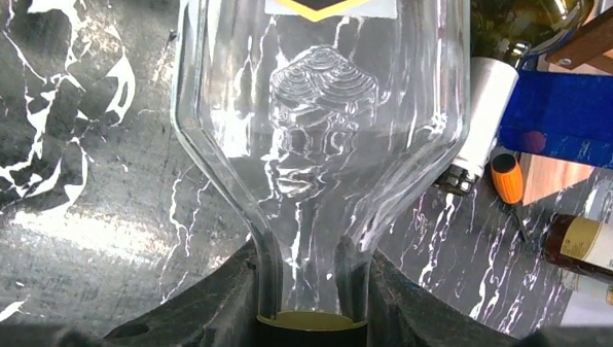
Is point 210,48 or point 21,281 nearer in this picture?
point 210,48

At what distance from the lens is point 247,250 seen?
126 mm

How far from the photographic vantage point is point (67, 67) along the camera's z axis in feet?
0.58

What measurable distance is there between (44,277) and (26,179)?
0.04 m

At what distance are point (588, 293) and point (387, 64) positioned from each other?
0.74 m

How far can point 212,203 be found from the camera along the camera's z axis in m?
0.23

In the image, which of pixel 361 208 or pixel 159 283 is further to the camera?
pixel 159 283

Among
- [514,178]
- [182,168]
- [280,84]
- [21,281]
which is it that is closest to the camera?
[280,84]

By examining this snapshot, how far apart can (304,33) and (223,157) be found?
0.107 feet

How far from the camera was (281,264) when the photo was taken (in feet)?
0.35

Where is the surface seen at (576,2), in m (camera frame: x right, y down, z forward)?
(0.136, -0.086, 0.222)

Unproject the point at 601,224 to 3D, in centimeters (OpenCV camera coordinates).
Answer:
(38.5, 6.7, 56.2)

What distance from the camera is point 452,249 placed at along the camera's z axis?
0.42m

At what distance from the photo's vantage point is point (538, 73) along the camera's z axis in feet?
1.30

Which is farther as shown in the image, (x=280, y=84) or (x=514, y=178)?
(x=514, y=178)

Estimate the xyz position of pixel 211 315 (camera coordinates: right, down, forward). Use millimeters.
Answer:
(-18, 26, 82)

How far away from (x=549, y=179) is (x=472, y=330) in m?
0.51

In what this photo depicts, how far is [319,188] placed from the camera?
10.3cm

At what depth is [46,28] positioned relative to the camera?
0.17 meters

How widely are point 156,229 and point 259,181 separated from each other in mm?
133

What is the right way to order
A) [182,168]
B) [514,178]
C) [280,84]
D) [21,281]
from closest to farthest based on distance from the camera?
1. [280,84]
2. [21,281]
3. [182,168]
4. [514,178]

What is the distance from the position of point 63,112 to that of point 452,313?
6.57 inches

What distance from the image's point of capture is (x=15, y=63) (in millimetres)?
167
